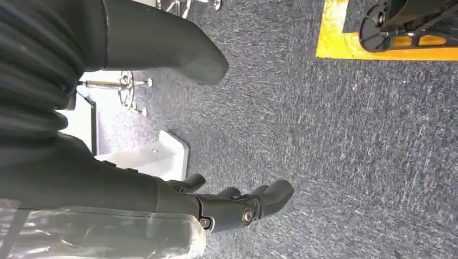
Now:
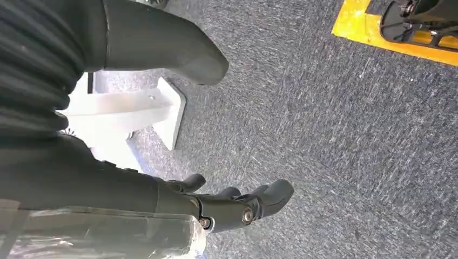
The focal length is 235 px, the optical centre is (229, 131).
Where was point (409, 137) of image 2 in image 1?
[420, 138]
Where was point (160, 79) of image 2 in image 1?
[161, 132]
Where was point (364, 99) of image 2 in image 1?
[364, 110]
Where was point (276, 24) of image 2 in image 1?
[263, 59]
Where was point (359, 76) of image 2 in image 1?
[352, 89]
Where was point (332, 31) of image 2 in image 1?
[317, 54]
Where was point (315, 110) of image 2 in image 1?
[318, 131]
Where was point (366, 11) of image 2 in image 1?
[343, 31]
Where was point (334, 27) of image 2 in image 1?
[317, 51]
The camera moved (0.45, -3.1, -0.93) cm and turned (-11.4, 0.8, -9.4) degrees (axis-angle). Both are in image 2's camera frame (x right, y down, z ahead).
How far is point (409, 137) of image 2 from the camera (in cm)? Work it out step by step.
Same point in image 1: (420, 138)
Lens distortion: small
Corrected for the turn = (420, 138) rotated by (11.4, -0.8, 9.4) degrees = (415, 122)
Shift in y = 122 − 137 = -15 px
Pixels from centre = 122 − 131 = -9 px
Depth = (focal length × move down − pixels from centre × move ahead) / shift = (235 × (-3.1) − (-9) × (-0.93)) / (-15) = (-728.5 − 8.37) / (-15) = -736.87 / (-15) = 49.1 cm
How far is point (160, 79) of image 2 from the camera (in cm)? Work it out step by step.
Same point in image 1: (161, 132)
Lens distortion: small
Corrected for the turn = (161, 132) rotated by (11.4, -0.8, 9.4) degrees = (160, 73)
Shift in y = 73 − 79 = -6 px, too small to triangulate
Depth by eye ≈ 128.7 cm
